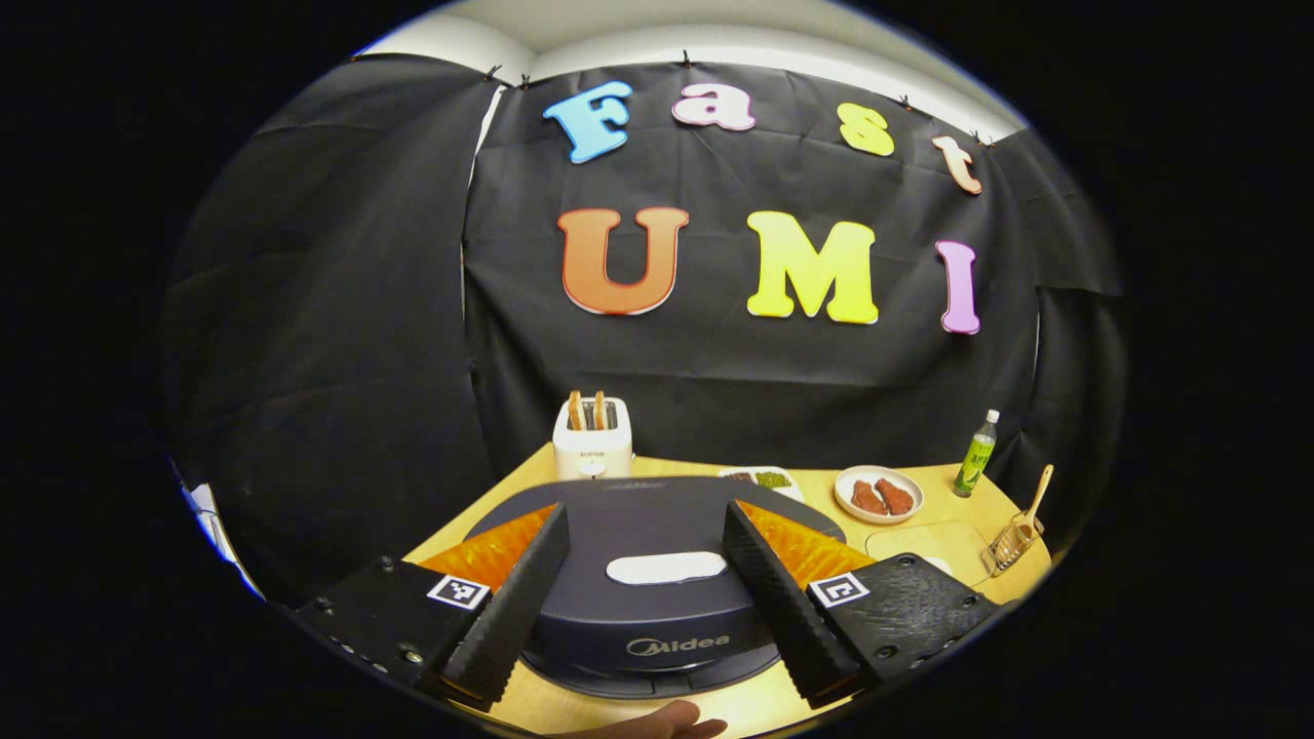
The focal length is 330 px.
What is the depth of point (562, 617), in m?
0.084
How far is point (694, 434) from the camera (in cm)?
75.0
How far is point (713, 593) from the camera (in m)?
0.100
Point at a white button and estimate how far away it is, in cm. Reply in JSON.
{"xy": [682, 566], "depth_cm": 12.1}
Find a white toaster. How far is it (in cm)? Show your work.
Pixel: (595, 453)
Opposite edges: (552, 440), (630, 436)
Size in pixels = √((630 - 552)² + (440 - 436)²) = 78 px
True size ≈ 11.6 cm
Distance = focal length × true size / size in pixels = 330 × 11.6 / 78 = 49.1 cm
